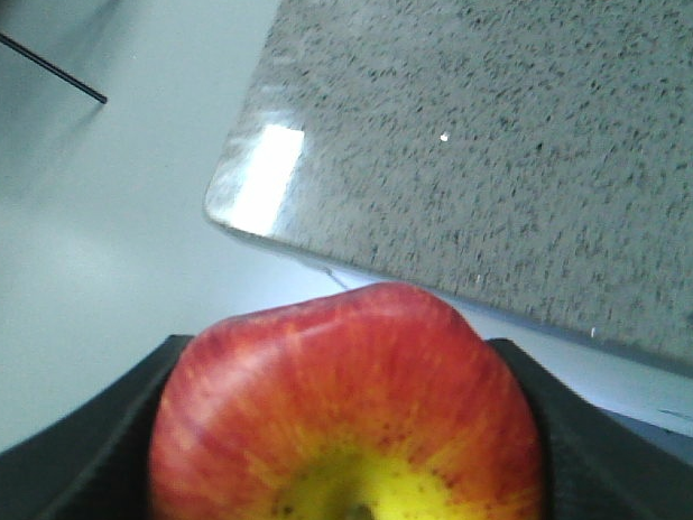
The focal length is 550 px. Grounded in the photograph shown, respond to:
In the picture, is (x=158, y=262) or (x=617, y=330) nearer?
(x=617, y=330)

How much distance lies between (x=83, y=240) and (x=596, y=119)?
1.28 metres

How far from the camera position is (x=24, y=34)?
1480 mm

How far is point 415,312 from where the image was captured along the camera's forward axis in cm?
8.9

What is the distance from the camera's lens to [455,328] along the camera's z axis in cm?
9.0

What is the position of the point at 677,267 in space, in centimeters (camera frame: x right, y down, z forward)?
(12.9, 0.3, 21.9)

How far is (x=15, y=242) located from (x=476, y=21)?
137.7 cm

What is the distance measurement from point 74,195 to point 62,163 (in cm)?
9.9

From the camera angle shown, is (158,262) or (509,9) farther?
(158,262)

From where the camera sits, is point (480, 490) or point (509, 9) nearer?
point (480, 490)

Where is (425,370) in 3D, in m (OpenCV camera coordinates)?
(0.012, 0.017, 0.085)

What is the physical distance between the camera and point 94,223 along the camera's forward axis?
1305 millimetres

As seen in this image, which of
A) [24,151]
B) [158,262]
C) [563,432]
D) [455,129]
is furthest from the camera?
[24,151]

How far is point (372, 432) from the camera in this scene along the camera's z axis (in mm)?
84

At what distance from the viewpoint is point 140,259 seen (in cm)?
126.2

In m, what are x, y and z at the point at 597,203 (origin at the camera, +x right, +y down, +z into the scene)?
(0.104, -0.024, 0.231)

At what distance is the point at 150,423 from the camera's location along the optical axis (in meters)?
0.09

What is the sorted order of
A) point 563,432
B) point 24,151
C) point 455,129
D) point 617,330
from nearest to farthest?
point 563,432 < point 617,330 < point 455,129 < point 24,151

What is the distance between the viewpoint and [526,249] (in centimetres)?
23.3

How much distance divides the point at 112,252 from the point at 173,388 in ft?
4.25

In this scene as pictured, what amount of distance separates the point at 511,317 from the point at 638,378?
0.08 meters

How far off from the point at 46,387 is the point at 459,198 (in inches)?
49.83

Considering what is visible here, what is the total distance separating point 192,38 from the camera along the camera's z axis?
136.1 cm
